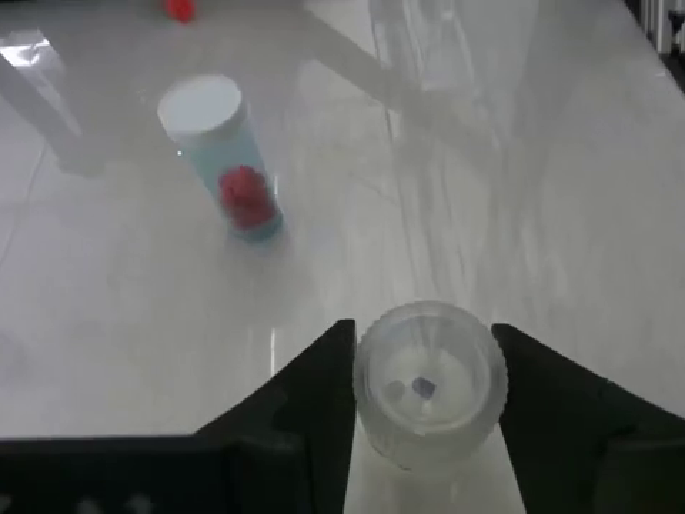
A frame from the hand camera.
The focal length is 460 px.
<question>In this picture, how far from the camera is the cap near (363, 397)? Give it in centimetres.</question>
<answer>9.2 centimetres or so.</answer>
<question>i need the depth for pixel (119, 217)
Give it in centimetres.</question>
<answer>Close to 19.1 centimetres.</answer>
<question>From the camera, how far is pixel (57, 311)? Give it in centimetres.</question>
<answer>17.2 centimetres from the camera.</answer>
